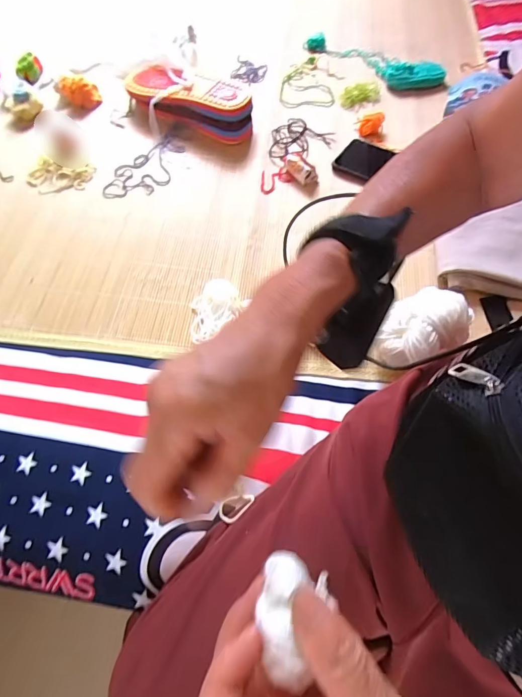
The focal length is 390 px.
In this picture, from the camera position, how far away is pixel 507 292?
511 mm

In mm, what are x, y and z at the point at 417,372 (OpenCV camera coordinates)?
(144, 22, 367)

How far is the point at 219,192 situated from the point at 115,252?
0.199 meters

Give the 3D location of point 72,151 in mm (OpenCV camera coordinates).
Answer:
(-333, -348, 679)

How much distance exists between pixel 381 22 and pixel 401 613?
1.128 meters

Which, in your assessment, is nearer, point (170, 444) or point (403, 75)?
point (170, 444)

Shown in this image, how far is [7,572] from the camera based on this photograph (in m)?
0.410

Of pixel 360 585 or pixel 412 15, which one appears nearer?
pixel 360 585

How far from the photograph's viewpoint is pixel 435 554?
9.64 inches

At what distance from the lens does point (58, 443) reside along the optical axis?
443 millimetres

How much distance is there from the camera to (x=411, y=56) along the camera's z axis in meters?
0.913

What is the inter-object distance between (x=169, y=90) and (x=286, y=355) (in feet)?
2.181

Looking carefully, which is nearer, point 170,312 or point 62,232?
point 170,312

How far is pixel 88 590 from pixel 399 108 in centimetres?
85.1

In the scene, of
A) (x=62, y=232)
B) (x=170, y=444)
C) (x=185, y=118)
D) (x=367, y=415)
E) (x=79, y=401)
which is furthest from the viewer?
(x=185, y=118)

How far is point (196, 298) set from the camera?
1.747ft

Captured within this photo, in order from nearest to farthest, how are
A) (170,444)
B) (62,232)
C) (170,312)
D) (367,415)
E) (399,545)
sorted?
(170,444), (399,545), (367,415), (170,312), (62,232)

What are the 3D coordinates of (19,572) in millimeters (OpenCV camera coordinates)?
(-249, 230, 411)

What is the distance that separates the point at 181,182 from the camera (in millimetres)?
642

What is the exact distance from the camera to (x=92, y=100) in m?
0.730

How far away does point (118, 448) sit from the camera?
44.1 cm

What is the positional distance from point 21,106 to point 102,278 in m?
0.433

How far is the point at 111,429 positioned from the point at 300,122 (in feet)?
1.972
